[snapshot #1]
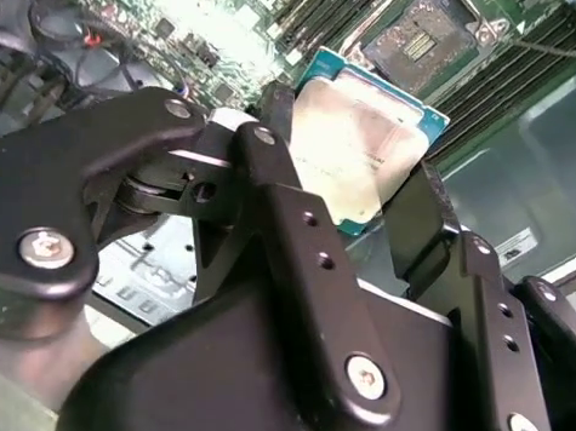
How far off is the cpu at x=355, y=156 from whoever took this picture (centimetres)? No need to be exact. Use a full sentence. Seen from the camera, the cpu at x=355, y=156 lies at a depth of 15 cm.
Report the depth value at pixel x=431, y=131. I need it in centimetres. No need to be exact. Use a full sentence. Pixel x=431, y=131 appears at a camera distance of 15 cm.
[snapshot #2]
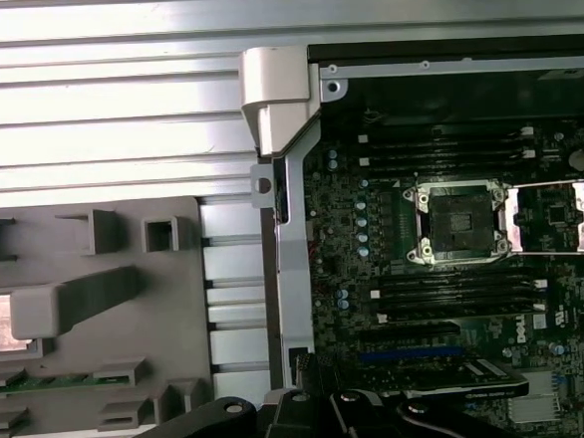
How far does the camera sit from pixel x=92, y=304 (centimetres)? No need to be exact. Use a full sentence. Pixel x=92, y=304 has a depth from the camera of 28 cm.
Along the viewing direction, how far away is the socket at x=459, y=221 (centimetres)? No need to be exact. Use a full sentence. Relative to the camera, the socket at x=459, y=221 sits at a depth of 36 cm.
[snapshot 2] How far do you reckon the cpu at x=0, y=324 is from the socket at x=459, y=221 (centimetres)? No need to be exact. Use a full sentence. The estimated distance from the socket at x=459, y=221 to the cpu at x=0, y=324 is 42 cm.
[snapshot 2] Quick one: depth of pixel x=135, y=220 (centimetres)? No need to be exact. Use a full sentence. Pixel x=135, y=220 sits 37 cm from the camera.
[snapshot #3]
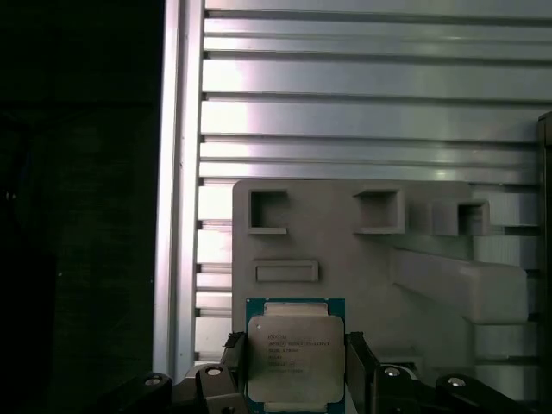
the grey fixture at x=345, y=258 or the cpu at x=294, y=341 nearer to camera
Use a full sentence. Depth-wise, of the grey fixture at x=345, y=258 and the cpu at x=294, y=341, the nearer is the cpu.
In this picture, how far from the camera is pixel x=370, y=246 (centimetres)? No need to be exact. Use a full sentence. In this image, the depth of pixel x=370, y=246 is roughly 31 cm.
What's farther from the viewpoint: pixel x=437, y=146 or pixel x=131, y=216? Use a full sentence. Out of pixel x=437, y=146 and pixel x=131, y=216, the one further from the camera is pixel x=131, y=216.
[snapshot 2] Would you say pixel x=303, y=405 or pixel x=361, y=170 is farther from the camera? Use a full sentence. For pixel x=303, y=405 versus pixel x=361, y=170, the deeper object is pixel x=361, y=170.
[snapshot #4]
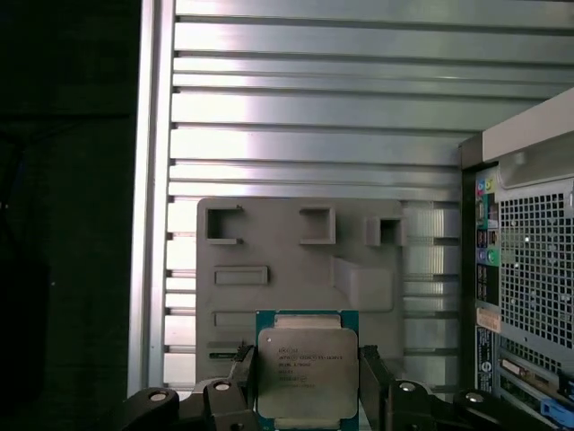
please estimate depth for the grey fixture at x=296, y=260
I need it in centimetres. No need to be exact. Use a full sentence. The grey fixture at x=296, y=260 sits 37 cm from the camera.
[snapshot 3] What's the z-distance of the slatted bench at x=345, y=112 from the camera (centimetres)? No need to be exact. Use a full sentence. The distance between the lens and the slatted bench at x=345, y=112 is 32 cm.
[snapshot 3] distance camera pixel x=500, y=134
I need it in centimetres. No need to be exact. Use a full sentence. From where the picture was taken, pixel x=500, y=134 is about 32 cm away.
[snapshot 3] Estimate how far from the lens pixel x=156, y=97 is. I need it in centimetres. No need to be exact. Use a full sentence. From the look of it, pixel x=156, y=97 is 114 cm from the camera.
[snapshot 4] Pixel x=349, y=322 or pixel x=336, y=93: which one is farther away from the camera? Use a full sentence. Of pixel x=349, y=322 and pixel x=336, y=93, the one with the larger depth is pixel x=336, y=93.
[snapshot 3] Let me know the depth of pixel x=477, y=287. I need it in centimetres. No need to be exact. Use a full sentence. The scene depth at pixel x=477, y=287 is 17 cm.
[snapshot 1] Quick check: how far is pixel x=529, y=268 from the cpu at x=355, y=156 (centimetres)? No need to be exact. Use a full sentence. From pixel x=529, y=268 to the cpu at x=355, y=156 it is 16 cm.
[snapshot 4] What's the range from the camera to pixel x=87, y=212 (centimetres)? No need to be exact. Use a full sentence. Pixel x=87, y=212 lies at roughly 120 cm from the camera.
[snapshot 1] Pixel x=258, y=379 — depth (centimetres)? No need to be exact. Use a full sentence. The distance between the lens and pixel x=258, y=379 is 7 cm.
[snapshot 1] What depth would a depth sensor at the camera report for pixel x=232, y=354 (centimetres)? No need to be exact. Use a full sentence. Looking through the camera, pixel x=232, y=354 is about 7 cm away.
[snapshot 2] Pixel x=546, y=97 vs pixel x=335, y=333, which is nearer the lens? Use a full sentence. In the comparison between pixel x=546, y=97 and pixel x=335, y=333, the closer to the camera is pixel x=546, y=97.
